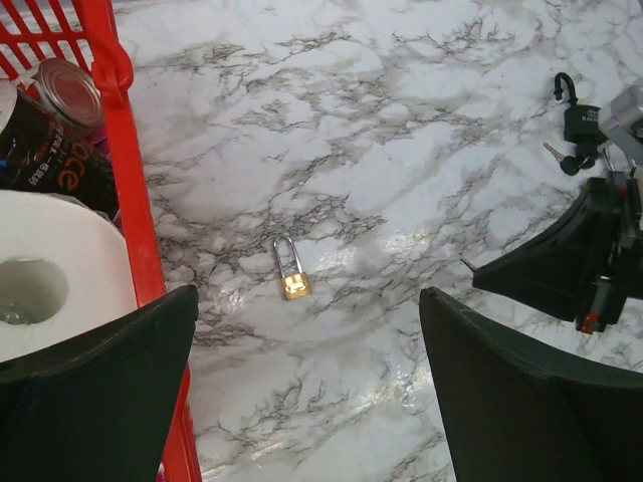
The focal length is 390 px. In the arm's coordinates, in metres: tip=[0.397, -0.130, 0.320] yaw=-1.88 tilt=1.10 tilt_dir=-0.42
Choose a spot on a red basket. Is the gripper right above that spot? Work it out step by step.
Red basket: pixel (38, 30)
Spot straight below the gripper: (259, 319)
Gap right in the image ≈ -0.204 m
Gap up in the image ≈ 0.239 m
Image right, in the arm's axes = (cos(yaw), sin(yaw)) = (cos(-1.88), sin(-1.88)) = (-0.304, -0.953)
Image up, in the arm's axes = (-sin(yaw), cos(yaw)) = (0.953, -0.304)
Move = gap right * image right + gap up * image up = -0.204 * (-0.304, -0.953) + 0.239 * (0.953, -0.304) = (0.290, 0.122) m
Goal = tip + move = (0.397, -0.130) + (0.290, 0.122) = (0.687, -0.008) m
Distance to move = sqrt(0.290^2 + 0.122^2) = 0.315 m
Lined up (within 0.02 m)? 0.315 >= 0.02, so no
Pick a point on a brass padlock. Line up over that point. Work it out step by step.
Brass padlock: pixel (295, 285)
Spot straight below the gripper: (259, 319)
Gap right in the image ≈ 0.038 m
Gap up in the image ≈ 0.037 m
Image right, in the arm's axes = (cos(yaw), sin(yaw)) = (cos(-1.88), sin(-1.88)) = (-0.304, -0.953)
Image up, in the arm's axes = (-sin(yaw), cos(yaw)) = (0.953, -0.304)
Move = gap right * image right + gap up * image up = 0.038 * (-0.304, -0.953) + 0.037 * (0.953, -0.304) = (0.024, -0.047) m
Goal = tip + move = (0.397, -0.130) + (0.024, -0.047) = (0.421, -0.177) m
Distance to move = sqrt(0.024^2 + (-0.047)^2) = 0.053 m
Already lined up (within 0.02 m)? 0.053 >= 0.02, so no
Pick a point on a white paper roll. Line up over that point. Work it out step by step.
White paper roll: pixel (65, 278)
Spot straight below the gripper: (259, 319)
Gap right in the image ≈ -0.113 m
Gap up in the image ≈ 0.013 m
Image right, in the arm's axes = (cos(yaw), sin(yaw)) = (cos(-1.88), sin(-1.88)) = (-0.304, -0.953)
Image up, in the arm's axes = (-sin(yaw), cos(yaw)) = (0.953, -0.304)
Move = gap right * image right + gap up * image up = -0.113 * (-0.304, -0.953) + 0.013 * (0.953, -0.304) = (0.047, 0.104) m
Goal = tip + move = (0.397, -0.130) + (0.047, 0.104) = (0.444, -0.026) m
Distance to move = sqrt(0.047^2 + 0.104^2) = 0.114 m
Already lined up (within 0.02 m)? 0.114 >= 0.02, so no
